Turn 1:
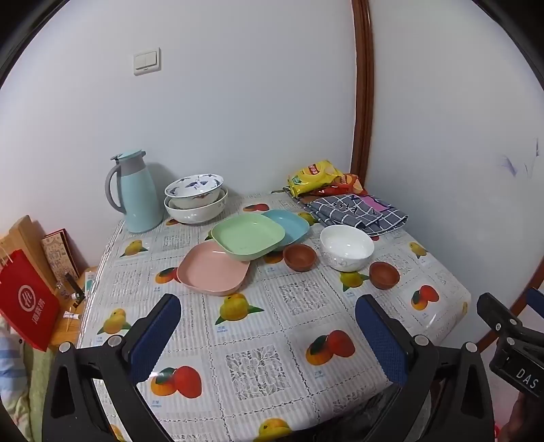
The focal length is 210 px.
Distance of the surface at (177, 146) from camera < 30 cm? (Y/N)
N
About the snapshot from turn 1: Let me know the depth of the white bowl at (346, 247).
The depth is 46.7 cm.
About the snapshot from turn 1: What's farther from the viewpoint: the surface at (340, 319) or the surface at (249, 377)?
That's the surface at (340, 319).
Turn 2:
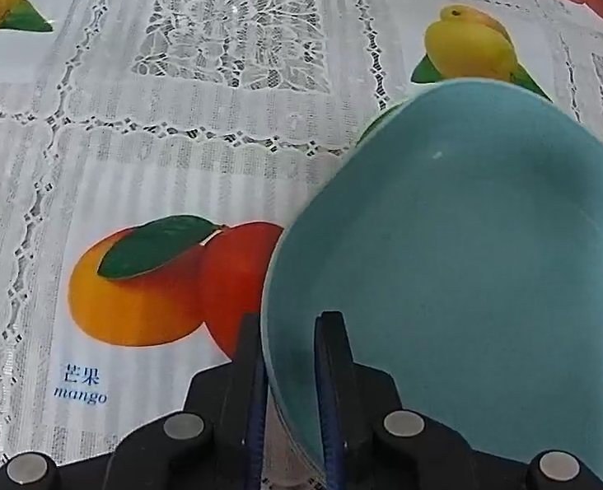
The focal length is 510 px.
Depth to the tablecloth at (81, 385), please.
That's 14.0 cm.
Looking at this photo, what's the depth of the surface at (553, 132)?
16.0 cm.
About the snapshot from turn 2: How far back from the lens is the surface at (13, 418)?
The depth is 13.0 cm.
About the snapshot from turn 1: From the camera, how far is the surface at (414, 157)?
It's roughly 56.6 cm from the lens.
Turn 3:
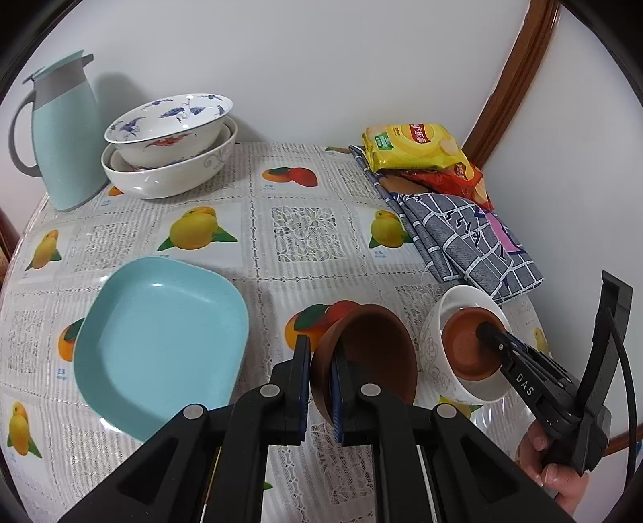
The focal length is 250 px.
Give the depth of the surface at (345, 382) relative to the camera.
Maybe 8.0 cm.
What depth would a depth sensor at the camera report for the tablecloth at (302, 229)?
Somewhere near 28.8 cm.
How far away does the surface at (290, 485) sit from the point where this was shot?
That's 14.3 cm.
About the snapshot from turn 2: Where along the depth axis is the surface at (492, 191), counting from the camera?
About 17.0 cm.
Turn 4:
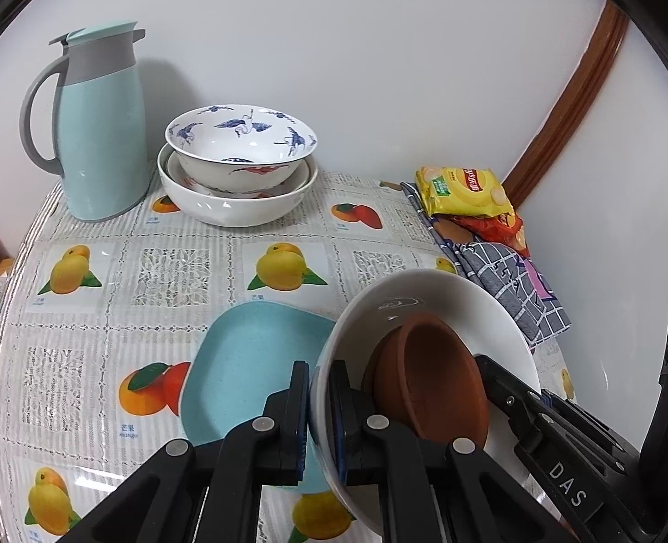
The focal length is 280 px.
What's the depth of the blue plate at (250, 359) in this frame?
Depth: 21.4 cm.
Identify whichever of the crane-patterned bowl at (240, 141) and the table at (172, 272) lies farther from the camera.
Looks like the crane-patterned bowl.
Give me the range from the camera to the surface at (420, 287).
Somewhere near 13.4 cm.
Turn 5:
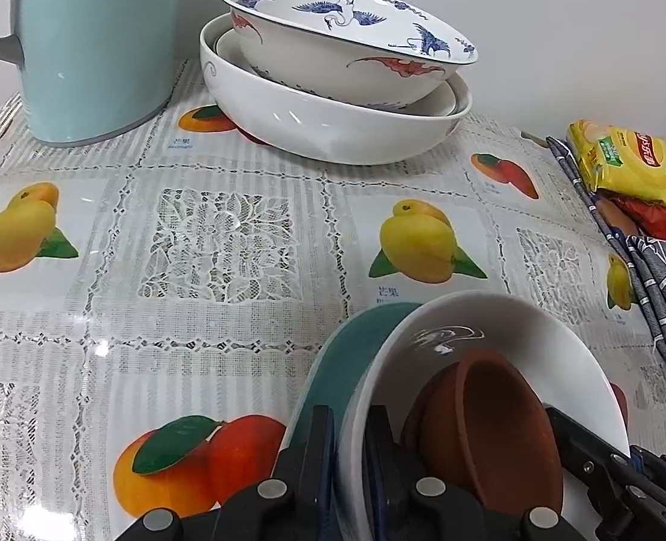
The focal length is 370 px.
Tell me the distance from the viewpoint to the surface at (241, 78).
17.3 cm from the camera.
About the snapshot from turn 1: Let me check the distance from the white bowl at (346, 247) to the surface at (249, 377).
Looks like 35.0 cm.
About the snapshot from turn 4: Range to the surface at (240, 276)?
The surface at (240, 276) sits about 27.2 cm away.
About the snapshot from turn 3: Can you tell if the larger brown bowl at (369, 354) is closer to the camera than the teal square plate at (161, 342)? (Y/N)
Y
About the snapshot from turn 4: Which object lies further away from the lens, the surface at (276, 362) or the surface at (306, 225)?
The surface at (306, 225) lies farther out.
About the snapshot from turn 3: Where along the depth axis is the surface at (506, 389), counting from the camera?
Its depth is about 16.8 cm.
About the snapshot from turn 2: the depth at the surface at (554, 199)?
About 17.0 cm from the camera.
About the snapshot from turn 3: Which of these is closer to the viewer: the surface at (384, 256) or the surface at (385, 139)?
The surface at (384, 256), it seems.
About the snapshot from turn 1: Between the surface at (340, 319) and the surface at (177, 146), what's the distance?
I'd say 66.2 cm.
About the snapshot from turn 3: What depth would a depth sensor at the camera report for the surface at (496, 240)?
33.9 cm, roughly.
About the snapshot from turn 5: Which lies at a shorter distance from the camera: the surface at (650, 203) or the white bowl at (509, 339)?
The closer one is the white bowl at (509, 339).
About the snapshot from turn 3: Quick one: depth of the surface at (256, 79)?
That's 30.1 cm.
